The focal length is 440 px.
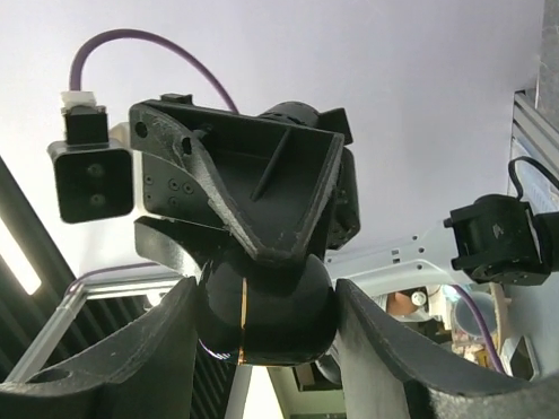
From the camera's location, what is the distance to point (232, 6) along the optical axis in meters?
0.663

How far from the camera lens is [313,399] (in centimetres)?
424.6

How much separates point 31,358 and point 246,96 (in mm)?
662

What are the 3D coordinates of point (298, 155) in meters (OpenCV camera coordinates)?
(0.008, -0.023, 0.192)

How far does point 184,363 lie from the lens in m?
0.111

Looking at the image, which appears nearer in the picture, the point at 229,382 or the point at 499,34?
the point at 499,34

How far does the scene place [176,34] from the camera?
0.694 meters

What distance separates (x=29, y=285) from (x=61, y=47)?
1858 mm

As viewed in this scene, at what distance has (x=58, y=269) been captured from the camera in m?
2.491

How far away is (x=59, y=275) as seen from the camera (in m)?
2.490

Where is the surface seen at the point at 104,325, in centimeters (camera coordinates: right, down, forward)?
(-118.3, 78.6, 293.8)

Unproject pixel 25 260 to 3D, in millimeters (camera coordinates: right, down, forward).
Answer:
(-1281, 256, 2191)

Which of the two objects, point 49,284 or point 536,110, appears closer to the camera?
point 536,110

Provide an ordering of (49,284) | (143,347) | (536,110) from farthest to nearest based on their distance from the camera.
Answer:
(49,284) → (536,110) → (143,347)

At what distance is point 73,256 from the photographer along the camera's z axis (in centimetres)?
99.3

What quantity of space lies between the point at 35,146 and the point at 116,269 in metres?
0.317

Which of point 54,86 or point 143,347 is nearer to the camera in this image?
point 143,347

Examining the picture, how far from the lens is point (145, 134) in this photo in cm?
20.9

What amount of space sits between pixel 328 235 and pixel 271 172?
0.056 meters

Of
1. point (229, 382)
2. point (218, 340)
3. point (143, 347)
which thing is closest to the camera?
point (143, 347)

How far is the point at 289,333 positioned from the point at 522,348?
798 millimetres

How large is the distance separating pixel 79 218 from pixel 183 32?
0.529 m

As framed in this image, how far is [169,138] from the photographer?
0.198m
